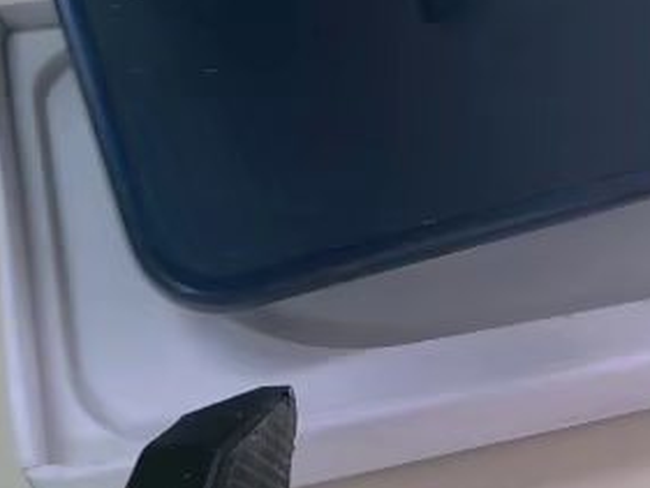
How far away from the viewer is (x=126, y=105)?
135 millimetres

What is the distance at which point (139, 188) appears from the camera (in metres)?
0.132

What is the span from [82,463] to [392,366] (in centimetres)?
4.9

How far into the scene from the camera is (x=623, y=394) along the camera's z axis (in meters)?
0.151

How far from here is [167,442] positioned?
0.258 ft

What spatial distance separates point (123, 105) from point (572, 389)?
82mm

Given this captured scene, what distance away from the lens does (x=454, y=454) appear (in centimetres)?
15.5

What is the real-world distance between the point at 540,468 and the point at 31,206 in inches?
3.89

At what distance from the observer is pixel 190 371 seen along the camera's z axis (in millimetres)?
148

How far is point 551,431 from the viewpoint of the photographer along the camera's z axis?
15.7cm

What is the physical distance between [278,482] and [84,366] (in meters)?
0.067

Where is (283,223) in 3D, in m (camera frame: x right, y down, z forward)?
(-0.006, -0.003, 0.131)

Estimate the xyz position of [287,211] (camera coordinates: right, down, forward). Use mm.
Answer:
(-5, -4, 132)

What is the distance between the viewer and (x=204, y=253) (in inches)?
5.09

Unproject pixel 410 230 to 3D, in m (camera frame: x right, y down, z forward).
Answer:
(0.012, -0.002, 0.132)

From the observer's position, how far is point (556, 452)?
0.511 ft
